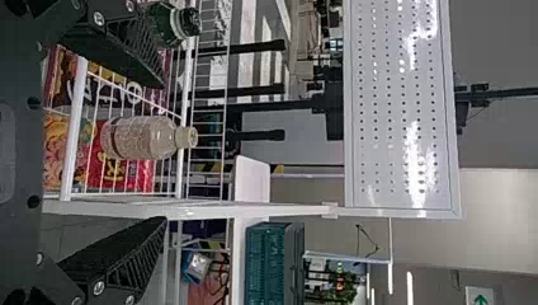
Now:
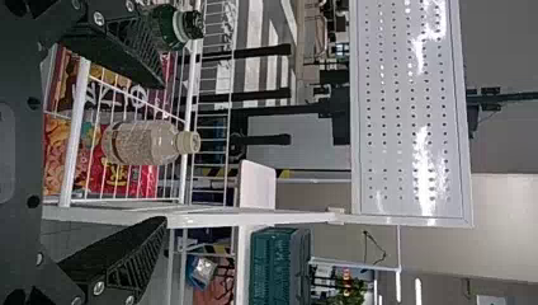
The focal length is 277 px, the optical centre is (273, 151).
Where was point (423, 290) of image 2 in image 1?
[414, 283]
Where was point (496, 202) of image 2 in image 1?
[485, 196]
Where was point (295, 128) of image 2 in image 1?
[289, 124]
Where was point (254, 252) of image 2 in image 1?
[249, 246]
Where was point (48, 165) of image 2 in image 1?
[45, 161]
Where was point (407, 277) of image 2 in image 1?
[399, 270]
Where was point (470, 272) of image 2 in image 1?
[459, 264]
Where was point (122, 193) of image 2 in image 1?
[120, 188]
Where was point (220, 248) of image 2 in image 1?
[214, 243]
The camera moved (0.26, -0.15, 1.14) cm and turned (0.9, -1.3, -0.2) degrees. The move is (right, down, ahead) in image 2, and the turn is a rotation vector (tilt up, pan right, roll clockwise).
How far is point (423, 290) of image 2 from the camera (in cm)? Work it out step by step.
Same point in image 1: (414, 283)
Lens distortion: small
Corrected for the turn = (414, 283) rotated by (-0.9, 1.3, 0.2) degrees = (423, 291)
Shift in y = 291 - 290 = 1 px, too small to triangulate
Depth ~ 335.6 cm
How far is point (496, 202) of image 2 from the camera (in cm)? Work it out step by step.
Same point in image 1: (485, 196)
Lens distortion: small
Corrected for the turn = (485, 196) rotated by (-0.9, 1.3, 0.2) degrees = (496, 202)
Shift in x = 496 - 496 = 0 px, too small to triangulate
Depth ~ 183.0 cm
